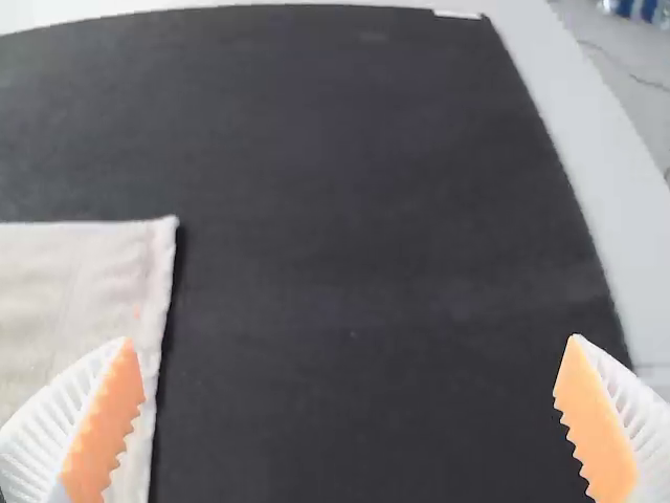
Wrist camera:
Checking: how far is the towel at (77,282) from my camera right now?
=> 40.3 centimeters
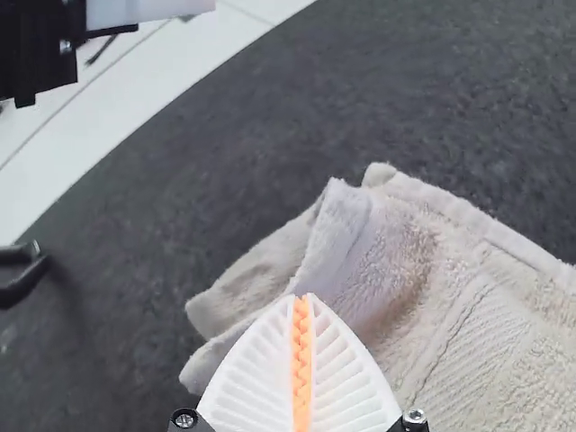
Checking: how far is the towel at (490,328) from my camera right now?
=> 17.4 centimeters
